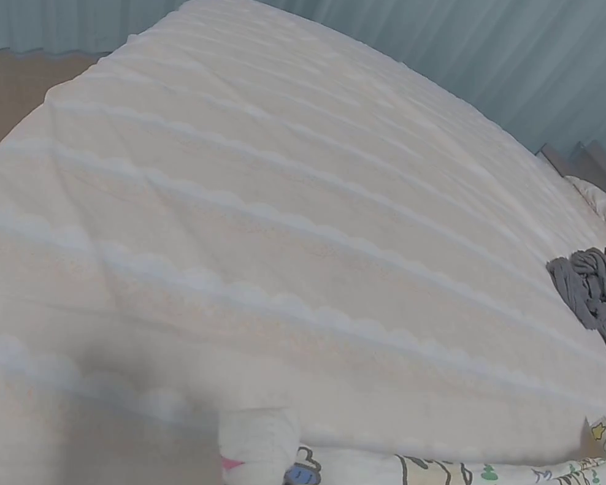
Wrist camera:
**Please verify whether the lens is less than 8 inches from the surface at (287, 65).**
No

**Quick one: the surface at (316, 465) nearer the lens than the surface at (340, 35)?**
Yes

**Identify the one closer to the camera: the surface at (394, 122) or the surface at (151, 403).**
The surface at (151, 403)

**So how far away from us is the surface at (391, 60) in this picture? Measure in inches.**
36.8 inches

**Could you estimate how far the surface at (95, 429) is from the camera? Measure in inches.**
4.1 inches

